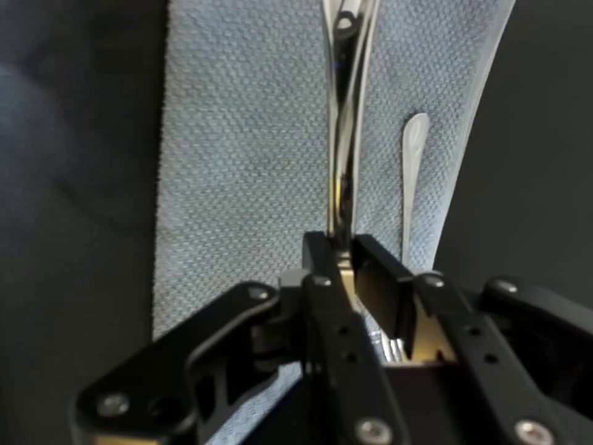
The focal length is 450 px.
Find how much deeper pixel 230,215 is than pixel 133,89 in this image. Give it in cm. Return JSON. Answer: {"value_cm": 3.4}
Is pixel 465,207 more in the foreground than pixel 409,337? Return JSON. Answer: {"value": false}
how far away is pixel 467,73 from the camera in this shot
Give it in cm. Return JSON. Answer: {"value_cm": 29.7}
Depth reading at pixel 440,28? Give it in cm. Return JSON. Answer: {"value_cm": 28.1}
